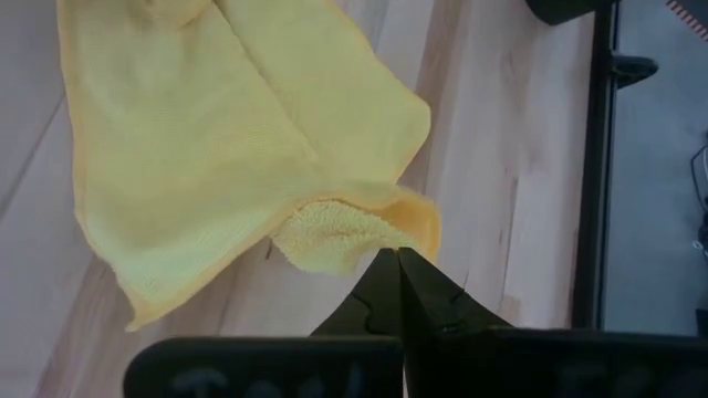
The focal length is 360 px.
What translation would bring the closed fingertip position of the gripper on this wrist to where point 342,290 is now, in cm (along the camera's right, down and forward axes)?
(-2.0, 4.4, 14.7)

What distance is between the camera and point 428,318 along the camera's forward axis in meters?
0.066

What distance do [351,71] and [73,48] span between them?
17.0 centimetres

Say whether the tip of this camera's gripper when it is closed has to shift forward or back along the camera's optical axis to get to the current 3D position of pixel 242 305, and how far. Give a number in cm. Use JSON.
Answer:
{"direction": "forward", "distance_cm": 11.8}

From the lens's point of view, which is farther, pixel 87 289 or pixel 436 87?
pixel 436 87

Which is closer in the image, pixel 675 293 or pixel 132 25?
pixel 132 25

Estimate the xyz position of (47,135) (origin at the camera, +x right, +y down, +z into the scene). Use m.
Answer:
(-0.170, -0.037, 0.196)

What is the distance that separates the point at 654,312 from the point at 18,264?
248.3cm

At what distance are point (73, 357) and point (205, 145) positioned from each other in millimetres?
134

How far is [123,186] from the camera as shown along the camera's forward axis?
0.653 ft

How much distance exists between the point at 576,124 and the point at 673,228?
7.525ft

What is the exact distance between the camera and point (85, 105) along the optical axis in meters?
0.200

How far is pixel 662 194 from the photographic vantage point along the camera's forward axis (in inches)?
80.62

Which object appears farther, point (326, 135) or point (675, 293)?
point (675, 293)

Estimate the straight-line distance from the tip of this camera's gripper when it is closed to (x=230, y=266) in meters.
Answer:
0.149

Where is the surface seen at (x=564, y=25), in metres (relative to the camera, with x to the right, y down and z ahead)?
(0.245, -0.207, 0.417)

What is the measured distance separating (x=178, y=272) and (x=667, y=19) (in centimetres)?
327.8

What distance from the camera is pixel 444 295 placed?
7.3 cm

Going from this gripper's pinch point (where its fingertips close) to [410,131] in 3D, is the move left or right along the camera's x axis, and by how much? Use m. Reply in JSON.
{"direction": "right", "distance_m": 0.032}

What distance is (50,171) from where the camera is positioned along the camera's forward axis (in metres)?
0.194

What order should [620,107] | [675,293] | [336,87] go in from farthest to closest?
[675,293], [620,107], [336,87]

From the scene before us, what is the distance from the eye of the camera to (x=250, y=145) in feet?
0.742

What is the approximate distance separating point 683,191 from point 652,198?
13.20 inches

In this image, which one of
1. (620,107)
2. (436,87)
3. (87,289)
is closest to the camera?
(87,289)

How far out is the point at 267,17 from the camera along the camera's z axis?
0.252 metres

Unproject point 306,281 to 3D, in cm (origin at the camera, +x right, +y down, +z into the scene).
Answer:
(-3.3, 5.4, 24.7)

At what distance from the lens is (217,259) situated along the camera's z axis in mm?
196
